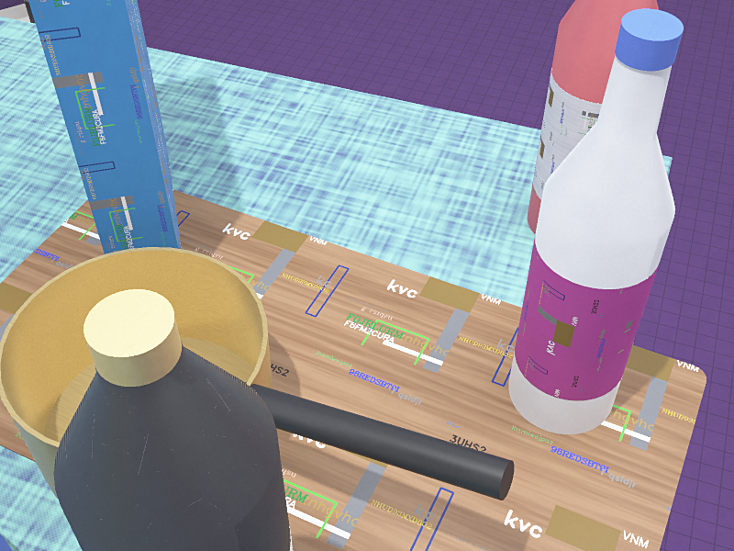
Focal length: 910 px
Estimate the distance between the camera and the spot at (40, 466). Give it in cm. Answer: Roughly 57.1 centimetres.
please estimate depth for the bottle seen at (598, 242)
Give it in cm. Answer: The bottle seen at (598, 242) sits about 50.7 centimetres away.
Could you estimate how far the spot at (459, 101) is from the camera? Give it in cm. Answer: Somewhere near 212.8 centimetres.
30 centimetres: is the spot at (16, 367) farther than that from the camera? Answer: Yes
Figure out whether the spot at (417, 68) or the spot at (617, 332) is nearer the camera. Answer: The spot at (617, 332) is closer.
Where along the depth axis is the spot at (84, 174), counting from the camera? Give it in cm. Answer: I'd estimate 63.4 centimetres.
Say the depth of the spot at (291, 265). Give it in cm. Answer: Maybe 75.6 centimetres.
The spot at (617, 332) and the bottle seen at (598, 242): distance? Give it in cm. Answer: Best guess: 8.3 centimetres.
